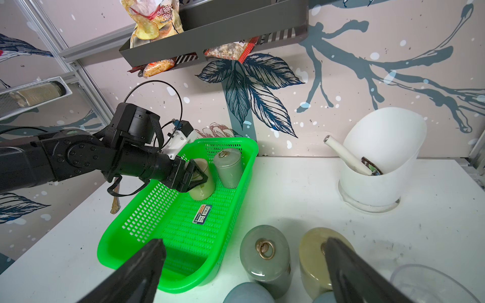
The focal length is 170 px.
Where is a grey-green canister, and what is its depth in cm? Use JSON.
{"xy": [229, 167], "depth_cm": 45.6}
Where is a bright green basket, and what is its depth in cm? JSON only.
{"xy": [110, 251], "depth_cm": 32.6}
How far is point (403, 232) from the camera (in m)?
0.323
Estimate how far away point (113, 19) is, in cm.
50.5
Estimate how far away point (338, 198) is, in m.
0.407
